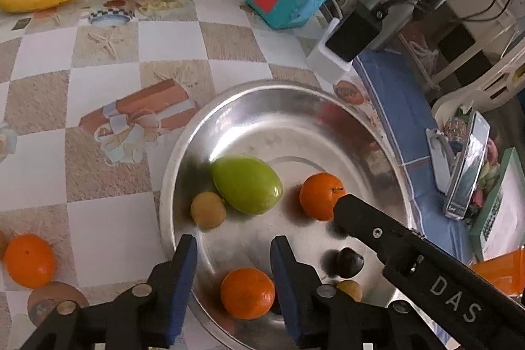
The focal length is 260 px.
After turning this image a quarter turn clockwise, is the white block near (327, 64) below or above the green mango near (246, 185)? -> below
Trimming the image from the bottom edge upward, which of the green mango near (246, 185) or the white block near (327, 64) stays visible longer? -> the white block
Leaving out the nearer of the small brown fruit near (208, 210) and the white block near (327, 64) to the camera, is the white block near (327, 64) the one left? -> yes
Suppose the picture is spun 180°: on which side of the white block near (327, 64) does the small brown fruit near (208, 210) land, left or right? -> right
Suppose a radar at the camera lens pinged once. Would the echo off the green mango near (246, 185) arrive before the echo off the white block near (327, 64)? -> yes
